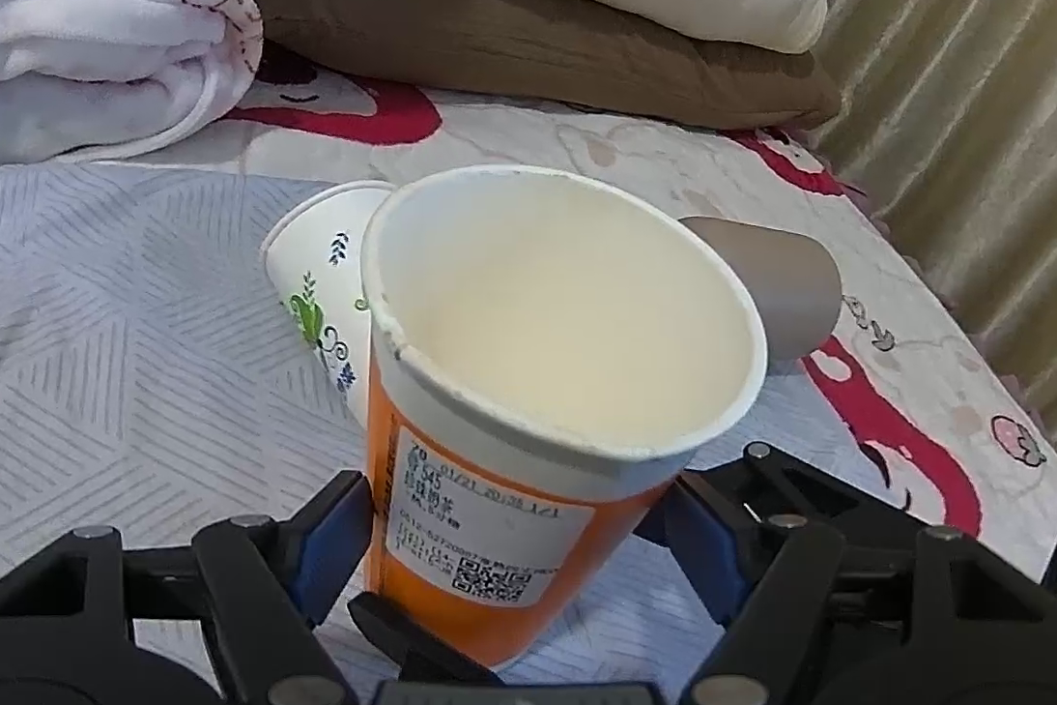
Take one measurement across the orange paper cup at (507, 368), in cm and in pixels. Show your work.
Actual size ≈ 8.7 cm
Edge pixels: (377, 509), (655, 210)
Size in pixels = √((655 - 377)² + (509 - 210)²) = 408 px
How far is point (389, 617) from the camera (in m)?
0.159
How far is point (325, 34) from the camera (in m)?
0.434
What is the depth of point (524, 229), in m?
0.157
